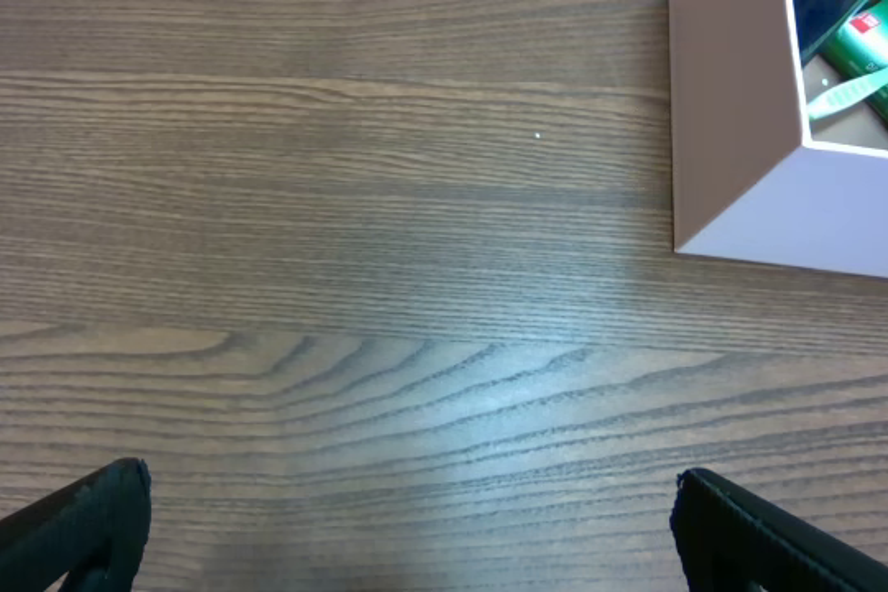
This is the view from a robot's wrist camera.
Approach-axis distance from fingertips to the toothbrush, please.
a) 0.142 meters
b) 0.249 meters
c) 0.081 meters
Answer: b) 0.249 meters
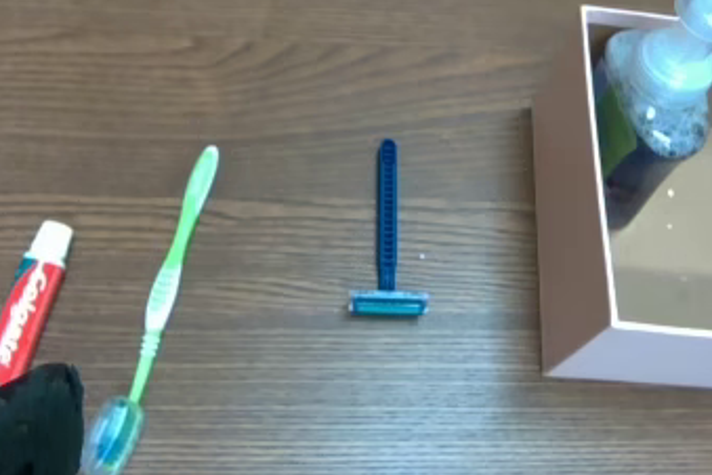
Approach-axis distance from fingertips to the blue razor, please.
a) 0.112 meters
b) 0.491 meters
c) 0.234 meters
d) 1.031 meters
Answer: c) 0.234 meters
